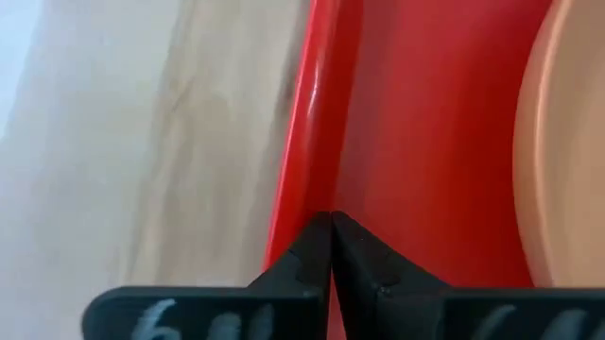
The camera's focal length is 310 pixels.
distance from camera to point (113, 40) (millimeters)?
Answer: 113
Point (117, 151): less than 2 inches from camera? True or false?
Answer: false
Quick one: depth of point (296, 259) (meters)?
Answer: 0.069
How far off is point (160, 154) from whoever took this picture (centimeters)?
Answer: 11.2
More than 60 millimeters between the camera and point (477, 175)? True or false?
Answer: true
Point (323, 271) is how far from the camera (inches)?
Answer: 2.5
